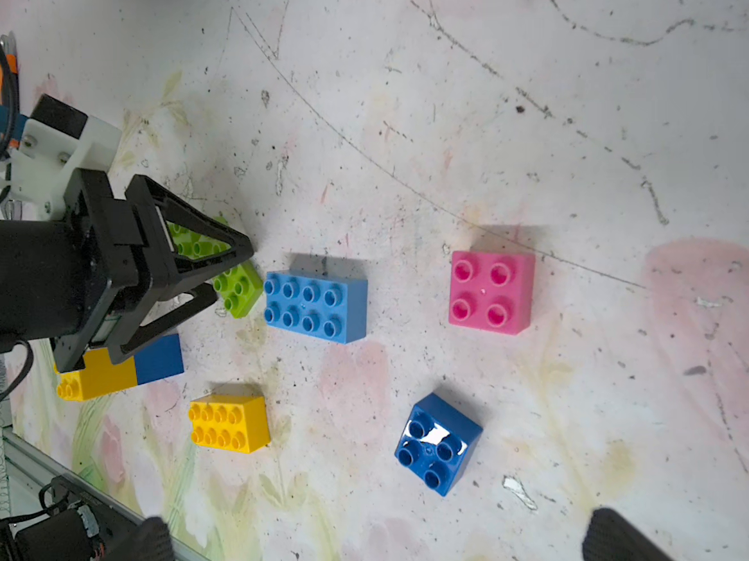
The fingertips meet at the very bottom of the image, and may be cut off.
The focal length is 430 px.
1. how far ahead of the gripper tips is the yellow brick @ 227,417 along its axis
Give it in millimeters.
172 mm
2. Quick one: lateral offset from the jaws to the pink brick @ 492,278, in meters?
Right: 0.049 m
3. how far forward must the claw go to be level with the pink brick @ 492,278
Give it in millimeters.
104 mm
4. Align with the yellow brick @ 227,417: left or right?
Left
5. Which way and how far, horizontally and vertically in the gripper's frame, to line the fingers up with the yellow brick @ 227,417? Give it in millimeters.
Left: 105 mm and down: 121 mm
